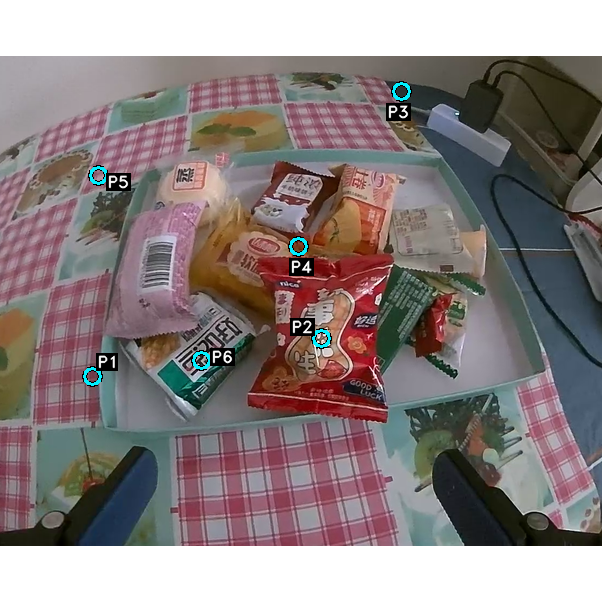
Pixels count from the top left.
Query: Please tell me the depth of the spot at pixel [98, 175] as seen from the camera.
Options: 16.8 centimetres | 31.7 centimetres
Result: 31.7 centimetres
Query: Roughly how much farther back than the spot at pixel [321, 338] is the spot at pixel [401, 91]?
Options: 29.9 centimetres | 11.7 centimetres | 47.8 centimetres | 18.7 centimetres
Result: 29.9 centimetres
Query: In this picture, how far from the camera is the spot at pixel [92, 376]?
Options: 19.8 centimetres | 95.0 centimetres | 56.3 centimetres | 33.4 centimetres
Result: 19.8 centimetres
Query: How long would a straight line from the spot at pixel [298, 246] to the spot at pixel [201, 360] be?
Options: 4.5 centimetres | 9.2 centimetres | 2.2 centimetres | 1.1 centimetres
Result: 9.2 centimetres
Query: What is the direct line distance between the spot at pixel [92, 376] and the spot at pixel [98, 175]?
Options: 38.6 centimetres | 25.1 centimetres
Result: 25.1 centimetres
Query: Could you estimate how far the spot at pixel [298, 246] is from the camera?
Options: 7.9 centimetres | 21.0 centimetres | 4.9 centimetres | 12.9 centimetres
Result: 21.0 centimetres
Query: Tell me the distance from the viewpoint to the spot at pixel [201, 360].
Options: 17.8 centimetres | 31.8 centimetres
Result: 17.8 centimetres
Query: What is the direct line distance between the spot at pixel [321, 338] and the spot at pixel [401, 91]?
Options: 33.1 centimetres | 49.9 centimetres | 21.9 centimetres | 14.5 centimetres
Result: 49.9 centimetres
